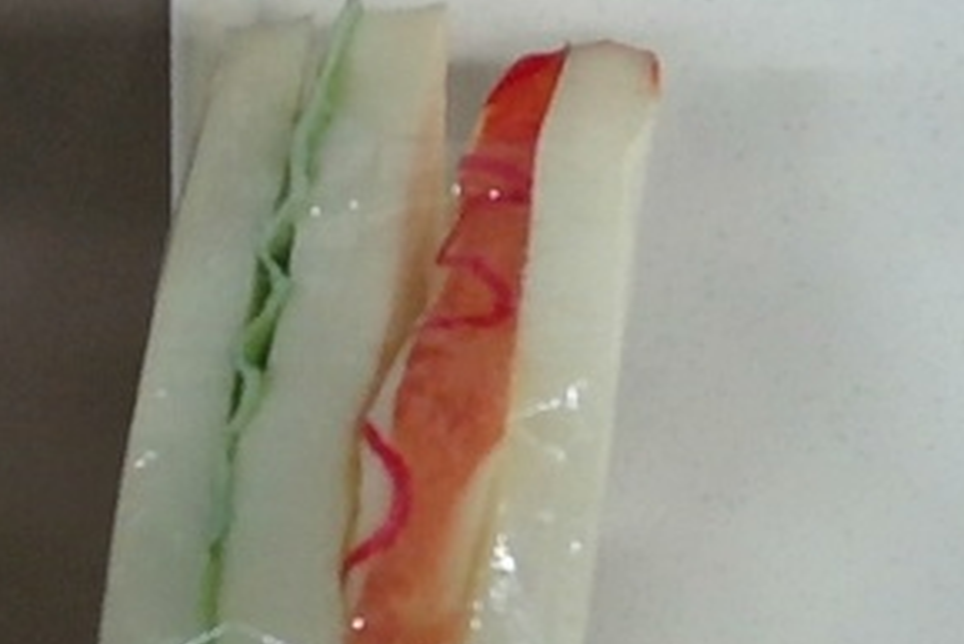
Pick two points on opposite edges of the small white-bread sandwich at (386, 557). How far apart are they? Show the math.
Actual size ≈ 4.6 cm
Edge pixels: (118, 520), (587, 586)
Apparent size = √((587 - 118)² + (586 - 520)²) = 474 px
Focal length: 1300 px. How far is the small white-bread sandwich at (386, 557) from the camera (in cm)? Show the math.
Depth = focal length × actual size / apparent size = 1300 × 4.6 / 474 = 12.6 cm
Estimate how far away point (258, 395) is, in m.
0.130
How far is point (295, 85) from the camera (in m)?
0.154
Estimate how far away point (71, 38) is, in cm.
19.7
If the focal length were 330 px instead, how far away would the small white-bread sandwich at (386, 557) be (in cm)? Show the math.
Depth = focal length × actual size / apparent size = 330 × 4.6 / 474 = 3.2 cm
